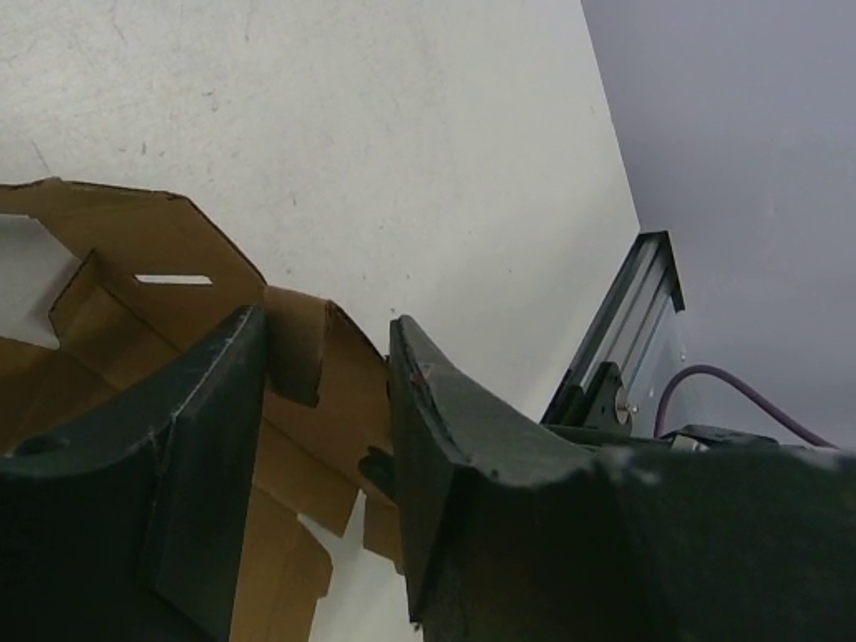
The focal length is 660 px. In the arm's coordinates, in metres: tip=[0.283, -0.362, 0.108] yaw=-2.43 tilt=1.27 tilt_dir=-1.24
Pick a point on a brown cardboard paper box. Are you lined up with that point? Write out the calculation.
Brown cardboard paper box: pixel (123, 322)
Going straight down, the gripper lands at: (324, 326)
Error right in the picture ≈ 0.001 m
Error up in the picture ≈ 0.006 m
Picture right, in the arm's axes = (cos(yaw), sin(yaw)) = (cos(-2.43), sin(-2.43)) = (-0.757, -0.653)
Picture up, in the arm's axes = (-sin(yaw), cos(yaw)) = (0.653, -0.757)
Move = error right × picture right + error up × picture up = 0.001 × (-0.757, -0.653) + 0.006 × (0.653, -0.757) = (0.003, -0.005) m
Target = tip + move = (0.283, -0.362) + (0.003, -0.005) = (0.286, -0.367) m
Distance to move = √(0.003² + (-0.005)²) = 0.006 m
Lined up (within 0.02 m)? 0.006 < 0.02, so yes
